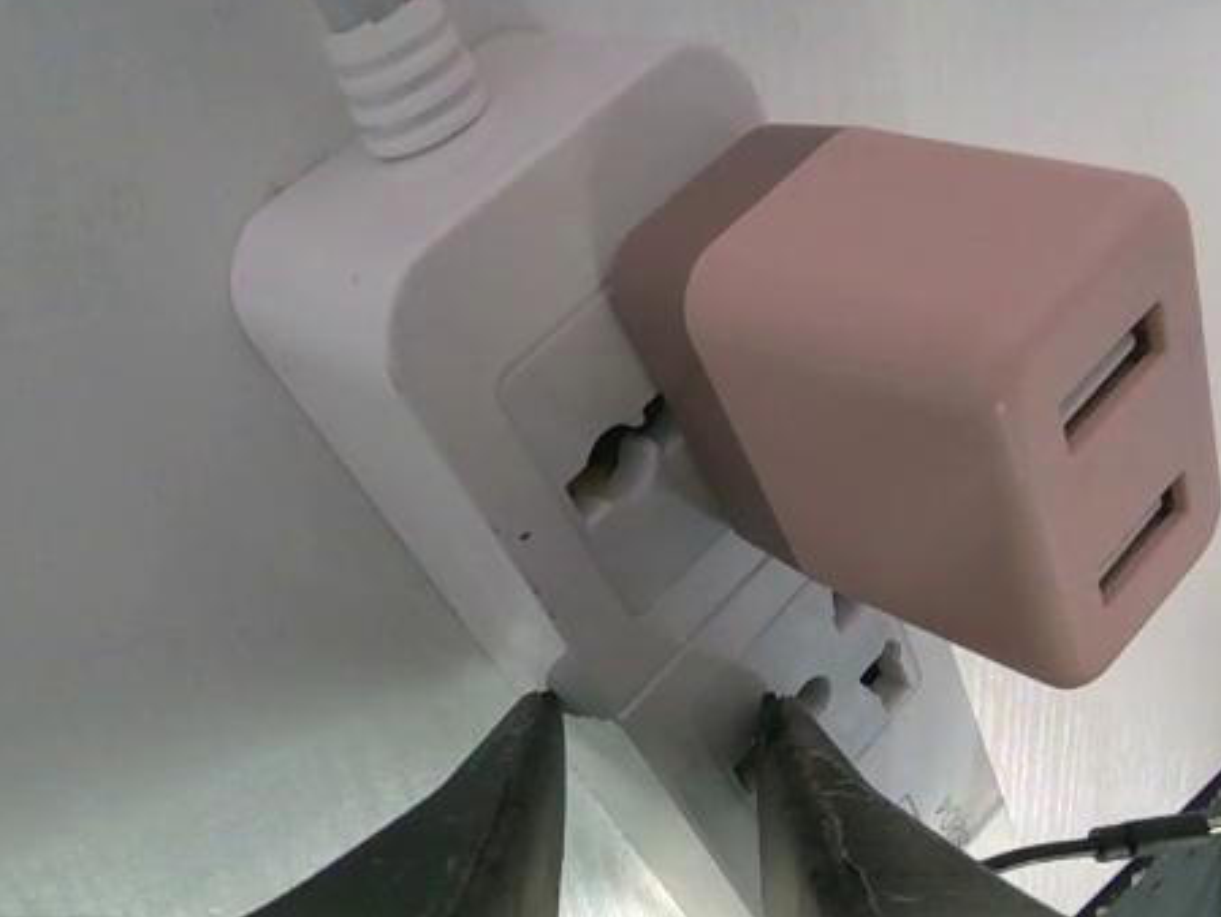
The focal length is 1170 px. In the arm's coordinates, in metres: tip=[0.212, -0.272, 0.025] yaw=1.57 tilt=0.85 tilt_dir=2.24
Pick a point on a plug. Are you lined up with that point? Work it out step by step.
Plug: at (907, 302)
Going straight down, the gripper lands at: (565, 662)
Error right in the image ~ -0.016 m (measured in the arm's xy plane; from this camera angle, the point appears right of the landing spot)
Error up in the image ~ 0.060 m
Image right, in the arm's axes = (cos(yaw), sin(yaw)) = (cos(1.57), sin(1.57)) = (0.001, 1.000)
Image up, in the arm's axes = (-sin(yaw), cos(yaw)) = (-1.000, 0.001)
Move = error right * image right + error up * image up = -0.016 * (0.001, 1.000) + 0.060 * (-1.000, 0.001) = (-0.060, -0.016) m
Target = tip + move = (0.212, -0.272) + (-0.060, -0.016) = (0.152, -0.288) m
Length of the move = sqrt((-0.060)**2 + (-0.016)**2) = 0.062 m
Lined up (within 0.02 m)? 0.062 >= 0.02, so no
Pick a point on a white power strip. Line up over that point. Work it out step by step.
White power strip: at (421, 267)
Going straight down, the gripper lands at: (565, 662)
Error right in the image ~ -0.037 m
Error up in the image ~ 0.061 m
Image right, in the arm's axes = (cos(yaw), sin(yaw)) = (cos(1.57), sin(1.57)) = (0.001, 1.000)
Image up, in the arm's axes = (-sin(yaw), cos(yaw)) = (-1.000, 0.001)
Move = error right * image right + error up * image up = -0.037 * (0.001, 1.000) + 0.061 * (-1.000, 0.001) = (-0.061, -0.037) m
Target = tip + move = (0.212, -0.272) + (-0.061, -0.037) = (0.151, -0.309) m
Length of the move = sqrt((-0.061)**2 + (-0.037)**2) = 0.071 m
Already lined up (within 0.02 m)? 0.071 >= 0.02, so no
